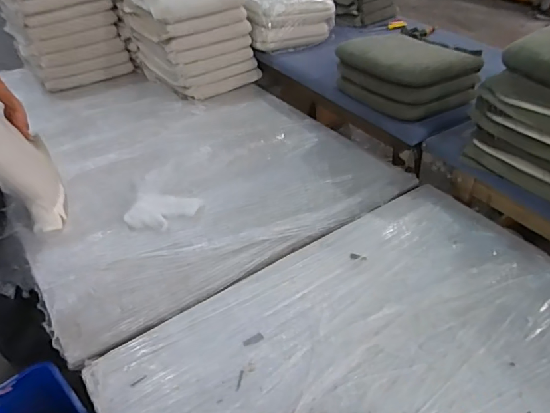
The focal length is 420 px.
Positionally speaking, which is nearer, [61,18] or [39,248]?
[39,248]

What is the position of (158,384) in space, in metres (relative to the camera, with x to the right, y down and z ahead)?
(-0.256, 0.396, 0.931)

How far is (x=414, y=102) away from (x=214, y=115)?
2.825 ft

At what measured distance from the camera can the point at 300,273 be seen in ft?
3.755

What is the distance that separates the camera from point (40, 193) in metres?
1.331

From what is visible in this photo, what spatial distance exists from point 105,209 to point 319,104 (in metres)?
1.684

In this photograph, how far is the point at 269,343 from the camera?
38.68 inches

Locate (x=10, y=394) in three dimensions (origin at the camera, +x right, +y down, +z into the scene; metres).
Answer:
(-0.752, 0.539, 1.226)

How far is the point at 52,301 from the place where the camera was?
1120 millimetres

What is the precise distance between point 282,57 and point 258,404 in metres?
1.582

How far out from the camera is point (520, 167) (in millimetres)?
1186

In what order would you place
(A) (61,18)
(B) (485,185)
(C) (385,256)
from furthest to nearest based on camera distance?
(A) (61,18), (B) (485,185), (C) (385,256)

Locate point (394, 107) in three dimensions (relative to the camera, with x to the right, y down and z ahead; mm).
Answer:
(434, -353, 1500)

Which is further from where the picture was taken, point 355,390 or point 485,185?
point 485,185

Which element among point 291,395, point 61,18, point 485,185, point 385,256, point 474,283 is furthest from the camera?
point 61,18

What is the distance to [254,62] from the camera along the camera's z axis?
2.132 meters

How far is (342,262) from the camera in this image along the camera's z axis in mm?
1180

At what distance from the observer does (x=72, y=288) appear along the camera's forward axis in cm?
114.7

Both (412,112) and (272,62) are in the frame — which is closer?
(412,112)

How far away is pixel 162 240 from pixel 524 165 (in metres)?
1.092

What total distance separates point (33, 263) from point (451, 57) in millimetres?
1524

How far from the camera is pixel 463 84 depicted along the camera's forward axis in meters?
1.508

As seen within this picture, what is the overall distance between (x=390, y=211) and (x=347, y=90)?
57.8 centimetres
